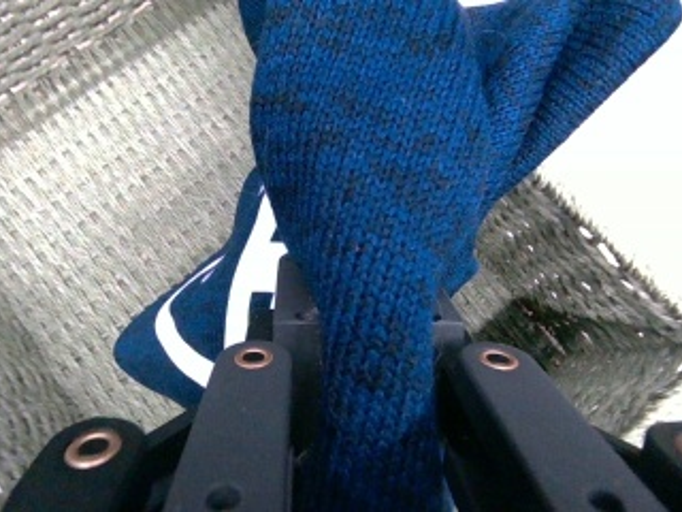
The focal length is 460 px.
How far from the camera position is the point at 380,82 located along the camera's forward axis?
0.093m

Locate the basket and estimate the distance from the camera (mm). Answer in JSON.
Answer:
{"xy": [15, 214], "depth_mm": 296}

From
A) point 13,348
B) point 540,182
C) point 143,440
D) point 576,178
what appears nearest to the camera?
point 143,440

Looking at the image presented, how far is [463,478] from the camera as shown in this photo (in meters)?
0.071

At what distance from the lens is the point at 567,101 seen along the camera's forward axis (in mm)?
110

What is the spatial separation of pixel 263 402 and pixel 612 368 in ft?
0.696

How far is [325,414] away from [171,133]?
11.19 inches

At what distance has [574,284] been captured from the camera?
0.221m

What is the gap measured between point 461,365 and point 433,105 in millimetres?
51

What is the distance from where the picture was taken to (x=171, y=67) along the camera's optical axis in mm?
324

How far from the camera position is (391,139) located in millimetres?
90

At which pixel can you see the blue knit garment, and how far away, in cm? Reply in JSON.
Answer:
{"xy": [367, 193], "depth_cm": 8.6}

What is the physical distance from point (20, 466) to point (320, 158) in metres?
0.216

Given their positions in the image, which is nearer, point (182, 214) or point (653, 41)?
point (653, 41)

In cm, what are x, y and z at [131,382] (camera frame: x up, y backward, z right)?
(-7.7, -27.1, -12.8)

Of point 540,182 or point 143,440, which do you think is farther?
point 540,182

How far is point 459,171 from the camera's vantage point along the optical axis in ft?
0.301

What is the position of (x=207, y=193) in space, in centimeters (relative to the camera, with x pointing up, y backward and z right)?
(4.2, -30.3, -8.9)

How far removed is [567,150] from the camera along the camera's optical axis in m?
0.318
